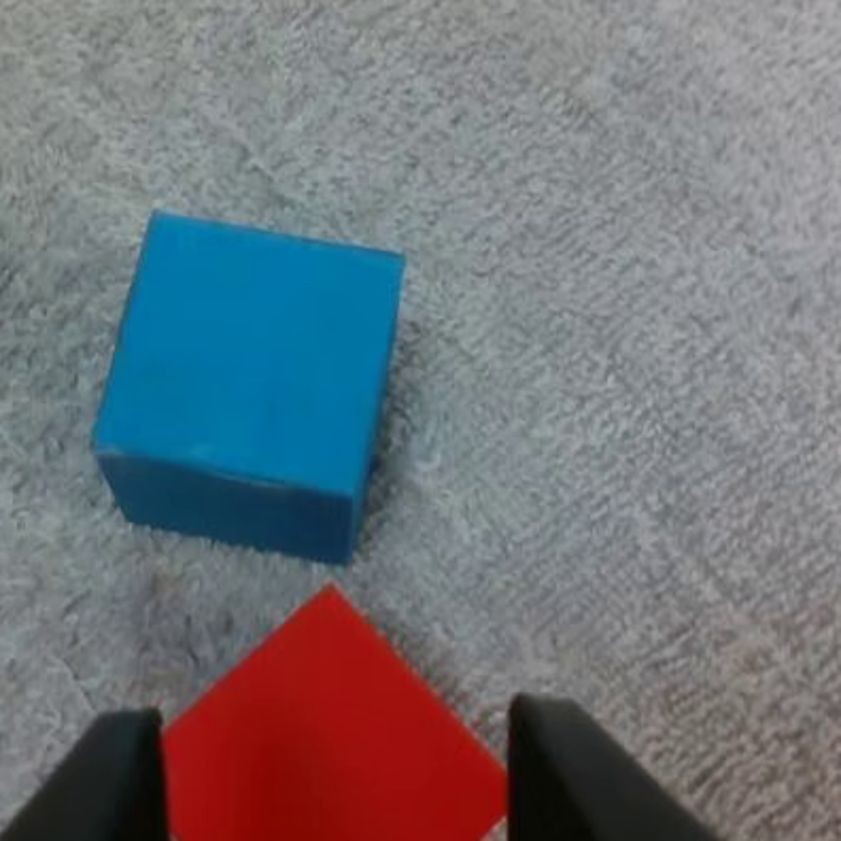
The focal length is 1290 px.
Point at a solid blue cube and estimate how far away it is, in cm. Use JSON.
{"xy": [247, 374], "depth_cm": 18.1}
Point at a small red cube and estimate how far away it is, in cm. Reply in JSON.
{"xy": [328, 788], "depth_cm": 17.0}
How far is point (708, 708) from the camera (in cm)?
20.5
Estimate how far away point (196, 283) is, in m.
0.185
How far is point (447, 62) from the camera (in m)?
0.241
